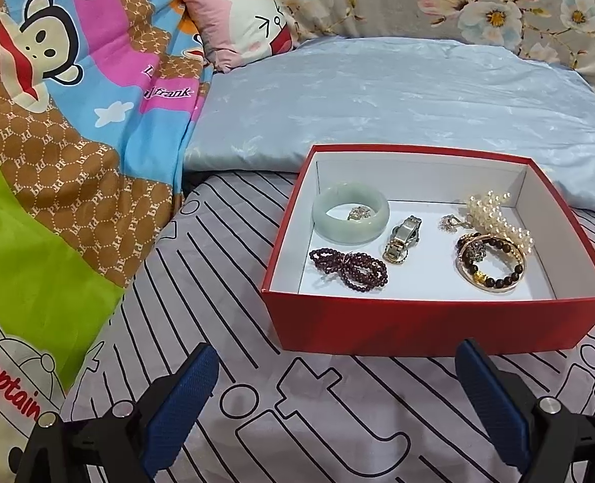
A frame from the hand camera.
How far back from the red box at (435, 325) is the pink rabbit pillow at (243, 22) along the optical axis? Tell me briefly. Answer: That's about 21.0 in.
Pick the farther one: the watch at (402, 237) or the light blue quilt at (410, 97). Tell me briefly. Answer: That's the light blue quilt.
I need to know if the surface at (466, 401) is closer than 20 in to the camera. Answer yes or no. Answer: yes
So how far away from us is the surface at (277, 127) in this picture? Tell me briefly. Answer: It's 15.6 in away.
Measure how far the pink rabbit pillow at (243, 22) and the light blue quilt at (410, 97) are from each other. Tell me briefly. Answer: Straight line: 21.7 in.
Does the camera see the surface at (401, 133) at a greater distance than the surface at (308, 474)? Answer yes or no. Answer: yes
